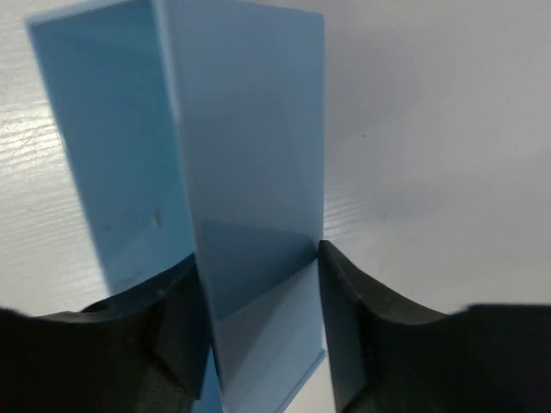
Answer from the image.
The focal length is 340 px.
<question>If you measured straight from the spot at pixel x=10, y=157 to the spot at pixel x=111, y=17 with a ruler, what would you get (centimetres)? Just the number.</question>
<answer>8.8</answer>
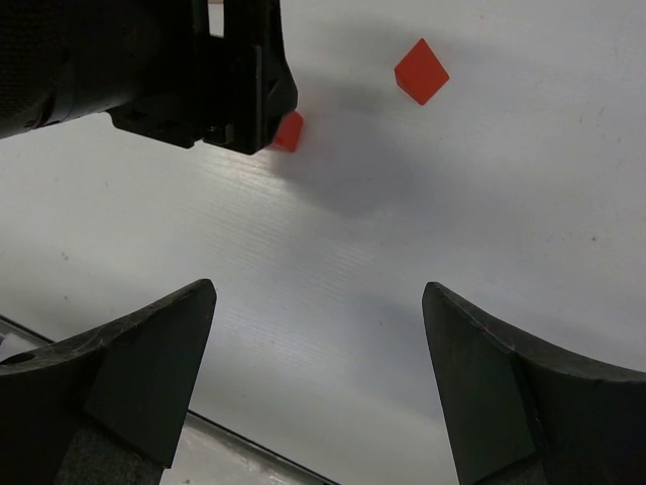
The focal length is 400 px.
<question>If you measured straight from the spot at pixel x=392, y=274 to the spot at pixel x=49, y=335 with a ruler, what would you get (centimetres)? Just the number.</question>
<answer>34.1</answer>
